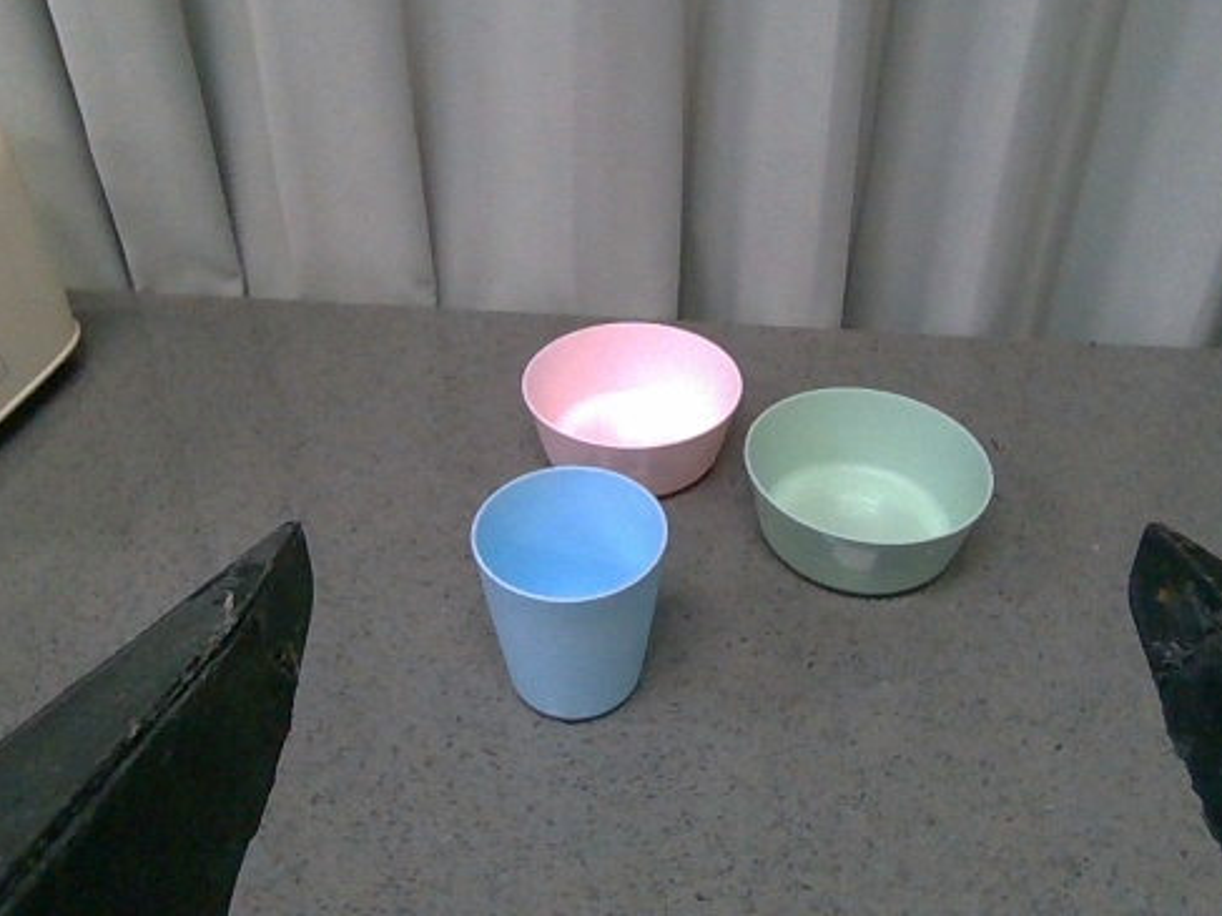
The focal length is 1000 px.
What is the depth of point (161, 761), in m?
0.073
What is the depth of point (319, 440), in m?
0.576
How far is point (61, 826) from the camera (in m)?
0.062
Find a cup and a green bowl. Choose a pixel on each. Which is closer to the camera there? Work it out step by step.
Cup: pixel (570, 540), depth ≈ 43.7 cm
Green bowl: pixel (871, 483), depth ≈ 53.4 cm
Comparison: 43.7 < 53.4
Closer: cup
